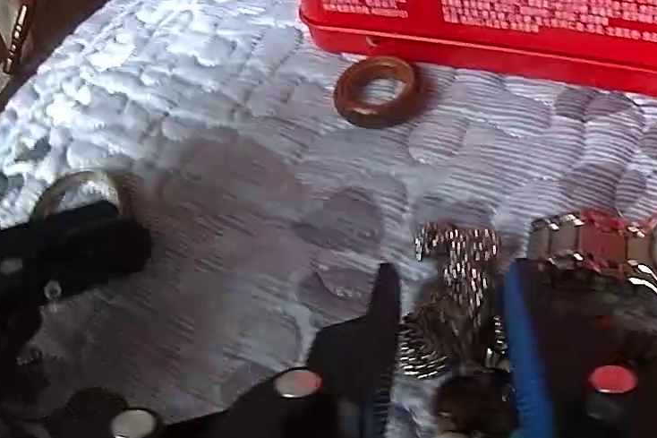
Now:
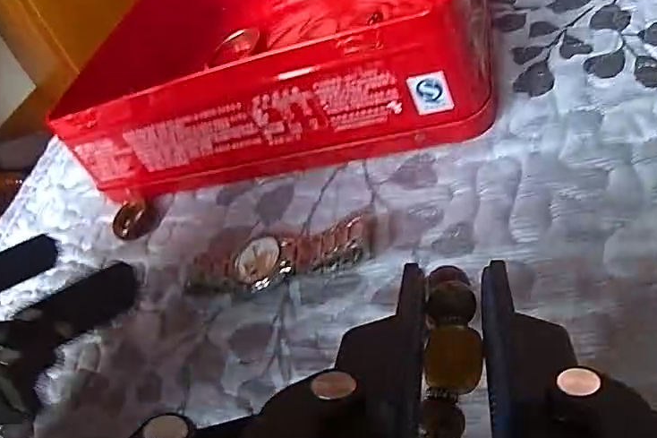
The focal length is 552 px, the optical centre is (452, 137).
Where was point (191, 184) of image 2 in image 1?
[499, 63]
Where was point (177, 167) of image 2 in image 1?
[505, 32]
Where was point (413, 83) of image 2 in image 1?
out of view
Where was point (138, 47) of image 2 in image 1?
out of view
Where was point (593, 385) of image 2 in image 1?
on the gripper
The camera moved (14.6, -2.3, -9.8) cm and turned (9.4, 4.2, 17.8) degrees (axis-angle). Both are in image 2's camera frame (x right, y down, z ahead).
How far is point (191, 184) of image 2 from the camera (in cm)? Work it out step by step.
In image 1: (499, 63)
Lens distortion: too large to triangulate
Depth by eye: about 28.1 cm
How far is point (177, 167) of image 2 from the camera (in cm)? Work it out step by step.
In image 1: (505, 32)
Lens distortion: too large to triangulate
Depth by eye: about 27.1 cm
